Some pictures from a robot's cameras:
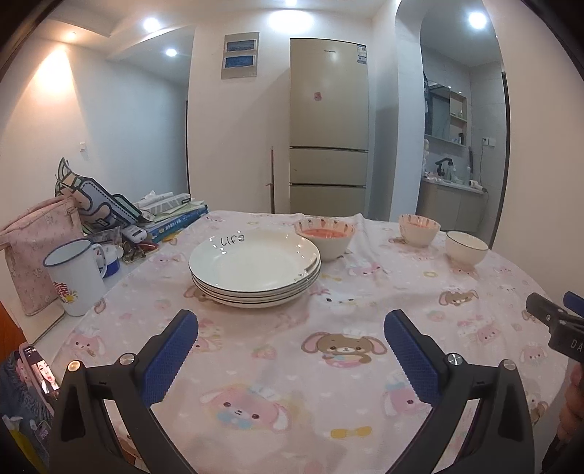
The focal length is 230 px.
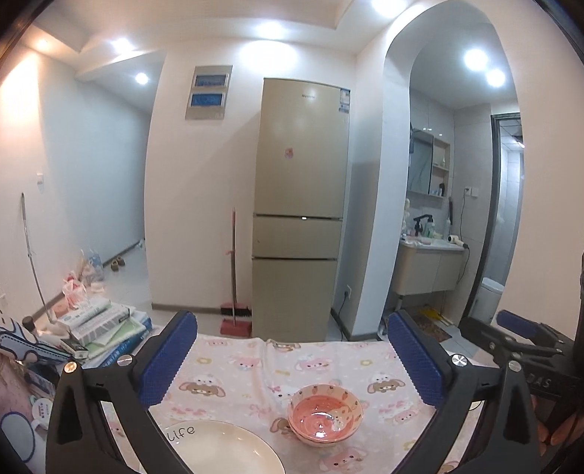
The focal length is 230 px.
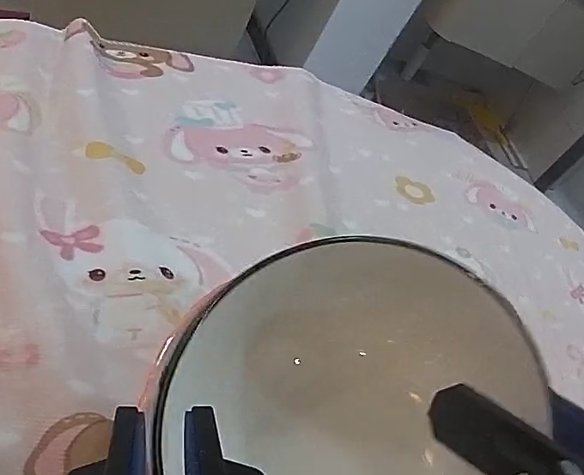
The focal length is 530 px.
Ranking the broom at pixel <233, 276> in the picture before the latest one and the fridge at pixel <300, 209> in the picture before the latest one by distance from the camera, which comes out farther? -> broom
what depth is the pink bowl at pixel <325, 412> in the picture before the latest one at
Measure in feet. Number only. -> 1.0
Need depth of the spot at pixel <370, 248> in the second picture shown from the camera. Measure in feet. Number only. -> 4.8
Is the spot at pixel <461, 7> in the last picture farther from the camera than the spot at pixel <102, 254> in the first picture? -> Yes.
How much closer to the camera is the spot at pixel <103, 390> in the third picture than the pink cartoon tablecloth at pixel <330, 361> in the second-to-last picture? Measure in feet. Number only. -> 1.0
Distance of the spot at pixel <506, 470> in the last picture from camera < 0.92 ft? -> Yes.
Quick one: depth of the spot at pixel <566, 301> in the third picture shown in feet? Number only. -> 1.3
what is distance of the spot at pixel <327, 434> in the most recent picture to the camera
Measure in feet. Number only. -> 0.6
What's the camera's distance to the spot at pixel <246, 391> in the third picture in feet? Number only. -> 0.5
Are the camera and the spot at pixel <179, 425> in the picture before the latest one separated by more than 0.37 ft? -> Yes.
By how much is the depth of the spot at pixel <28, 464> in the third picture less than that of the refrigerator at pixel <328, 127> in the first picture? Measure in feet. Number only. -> 3.6
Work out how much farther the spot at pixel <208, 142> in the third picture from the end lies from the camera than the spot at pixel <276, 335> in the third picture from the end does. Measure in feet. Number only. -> 4.8
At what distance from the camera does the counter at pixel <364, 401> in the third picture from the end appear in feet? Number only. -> 0.5
